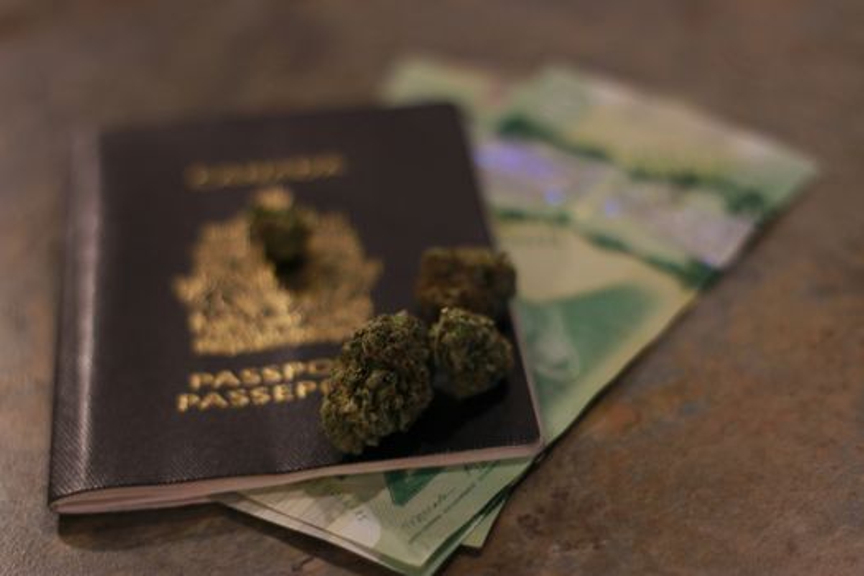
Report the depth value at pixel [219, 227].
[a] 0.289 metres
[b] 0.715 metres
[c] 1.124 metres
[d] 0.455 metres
[a] 0.289 metres
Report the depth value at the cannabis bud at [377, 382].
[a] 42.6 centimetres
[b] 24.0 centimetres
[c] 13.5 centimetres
[b] 24.0 centimetres
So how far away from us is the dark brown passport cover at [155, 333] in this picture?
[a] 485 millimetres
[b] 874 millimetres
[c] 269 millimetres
[c] 269 millimetres
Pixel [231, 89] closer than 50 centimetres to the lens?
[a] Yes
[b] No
[a] Yes
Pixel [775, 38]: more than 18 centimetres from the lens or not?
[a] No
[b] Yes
[b] Yes
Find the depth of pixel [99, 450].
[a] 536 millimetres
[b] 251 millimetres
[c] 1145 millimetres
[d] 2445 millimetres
[b] 251 millimetres
